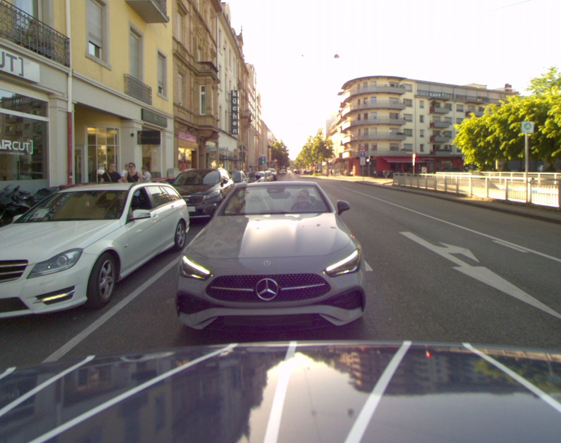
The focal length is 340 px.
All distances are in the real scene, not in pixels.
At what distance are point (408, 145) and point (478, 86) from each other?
2822 cm

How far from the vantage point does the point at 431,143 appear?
63.2 metres

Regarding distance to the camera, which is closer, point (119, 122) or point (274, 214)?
point (274, 214)

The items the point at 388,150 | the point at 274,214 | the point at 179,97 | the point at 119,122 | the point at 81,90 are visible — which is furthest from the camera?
the point at 388,150

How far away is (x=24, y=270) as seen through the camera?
359cm

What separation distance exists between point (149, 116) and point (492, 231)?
14.4 metres

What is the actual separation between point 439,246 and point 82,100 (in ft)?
37.0

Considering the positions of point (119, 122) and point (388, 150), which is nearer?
point (119, 122)

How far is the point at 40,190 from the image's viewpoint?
963 cm

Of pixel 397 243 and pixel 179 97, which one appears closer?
pixel 397 243

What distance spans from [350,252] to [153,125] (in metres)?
15.1

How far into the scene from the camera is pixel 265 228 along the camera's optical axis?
4.12m

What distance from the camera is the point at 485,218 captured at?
11069 millimetres

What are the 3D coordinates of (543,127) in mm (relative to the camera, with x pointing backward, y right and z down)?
(-24431, 20325, -7159)

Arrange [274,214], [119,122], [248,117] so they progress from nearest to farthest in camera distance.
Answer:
[274,214] < [119,122] < [248,117]

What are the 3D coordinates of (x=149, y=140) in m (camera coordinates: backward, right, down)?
(-14.56, -5.69, -3.54)

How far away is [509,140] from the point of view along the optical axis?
89.9 ft

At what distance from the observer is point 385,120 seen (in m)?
57.1

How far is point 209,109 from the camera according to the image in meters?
23.1

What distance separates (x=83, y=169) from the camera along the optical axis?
13524 millimetres

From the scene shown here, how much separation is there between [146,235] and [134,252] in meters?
0.42

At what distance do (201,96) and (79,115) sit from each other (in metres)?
11.2

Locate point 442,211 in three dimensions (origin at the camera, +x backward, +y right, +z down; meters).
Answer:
(-12.86, 6.29, -0.42)
